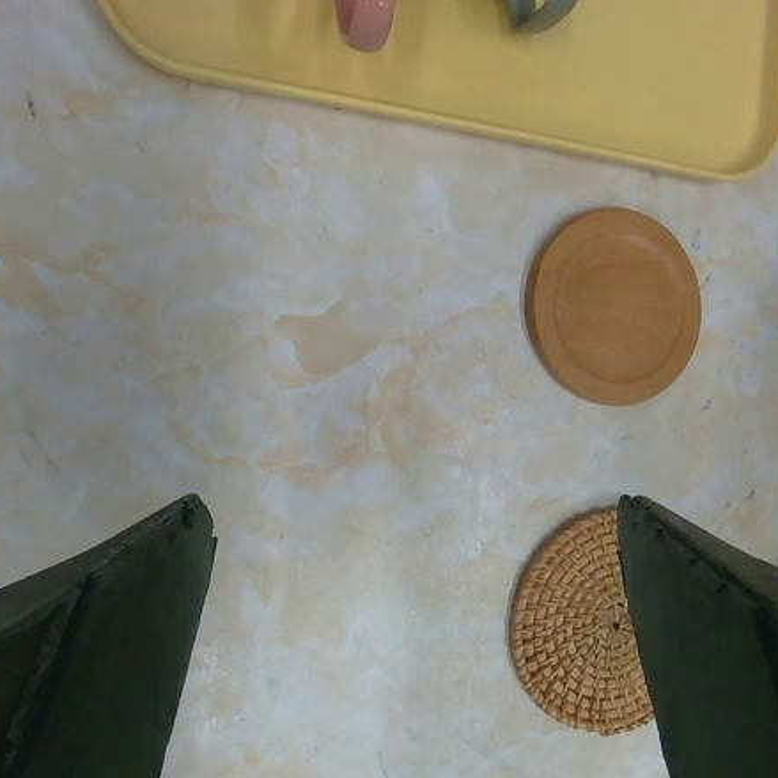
Left or right: where is the yellow tray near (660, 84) relative to the jaws?
right
If we only count the gripper's forward direction, how far is the yellow tray from the fingertips? No need to be exact.
0.25 m
So is the smooth wooden coaster near (612, 305) left of the fingers, or right of them?
right
Along the tool's pointing axis, how far past the tip is the woven coaster near (576, 663)? No need to be exact.
0.04 m
Please estimate how far the smooth wooden coaster near (612, 305) lies ahead of the gripper tips along its pointing axis. No need to be exact.
0.16 m
what's the side-to-side gap from the fingers to the woven coaster near (576, 663)
No need to be exact.
0.08 m to the right
